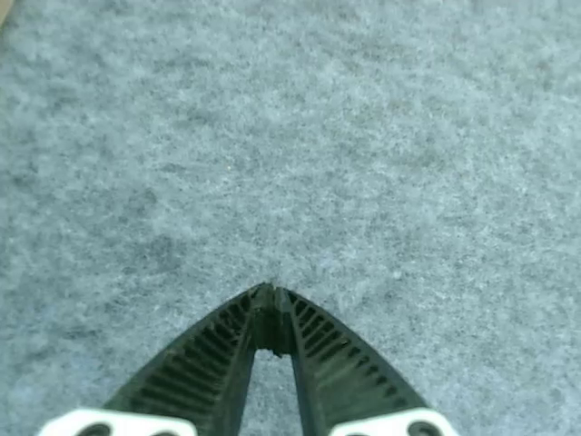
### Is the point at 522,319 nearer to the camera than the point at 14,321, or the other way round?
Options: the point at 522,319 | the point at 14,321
the point at 14,321

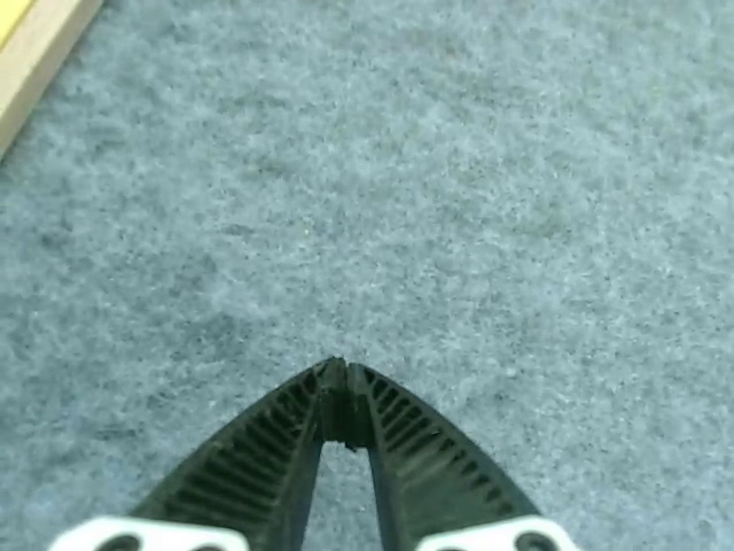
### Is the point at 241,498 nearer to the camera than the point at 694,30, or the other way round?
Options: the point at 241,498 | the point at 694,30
the point at 241,498

